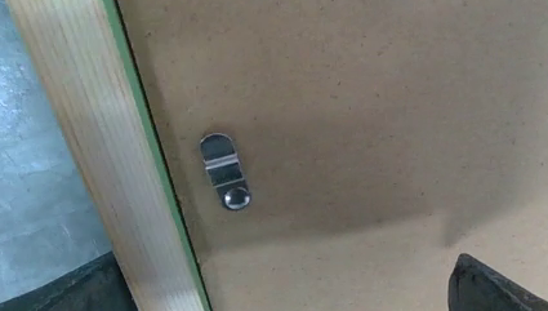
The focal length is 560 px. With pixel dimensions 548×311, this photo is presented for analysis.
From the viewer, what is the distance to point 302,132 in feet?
0.441

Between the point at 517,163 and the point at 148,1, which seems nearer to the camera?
the point at 148,1

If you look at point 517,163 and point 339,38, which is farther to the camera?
point 517,163

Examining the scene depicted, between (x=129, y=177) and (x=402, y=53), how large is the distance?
0.219ft

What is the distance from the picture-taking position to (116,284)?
0.131 metres

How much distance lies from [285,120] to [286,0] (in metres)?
0.028

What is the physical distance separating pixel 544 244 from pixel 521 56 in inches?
2.58

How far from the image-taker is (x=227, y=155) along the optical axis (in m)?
0.134

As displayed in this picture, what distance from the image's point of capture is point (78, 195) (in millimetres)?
140

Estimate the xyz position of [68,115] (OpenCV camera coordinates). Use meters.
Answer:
(-0.040, -0.008, 0.114)

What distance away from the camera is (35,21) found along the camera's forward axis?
104 millimetres

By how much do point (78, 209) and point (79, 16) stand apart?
2.20 inches

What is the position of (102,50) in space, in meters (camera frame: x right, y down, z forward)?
(-0.032, -0.019, 0.109)

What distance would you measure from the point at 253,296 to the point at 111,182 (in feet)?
0.190

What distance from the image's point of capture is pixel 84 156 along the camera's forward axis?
0.119m

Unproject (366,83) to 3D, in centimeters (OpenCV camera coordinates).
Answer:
(2.2, -1.7, 13.0)

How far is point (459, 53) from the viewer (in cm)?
12.9

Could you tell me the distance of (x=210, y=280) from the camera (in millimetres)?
154

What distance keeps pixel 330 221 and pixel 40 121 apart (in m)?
0.074

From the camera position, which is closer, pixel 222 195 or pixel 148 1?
pixel 148 1

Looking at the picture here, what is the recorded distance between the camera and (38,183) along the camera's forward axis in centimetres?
13.7
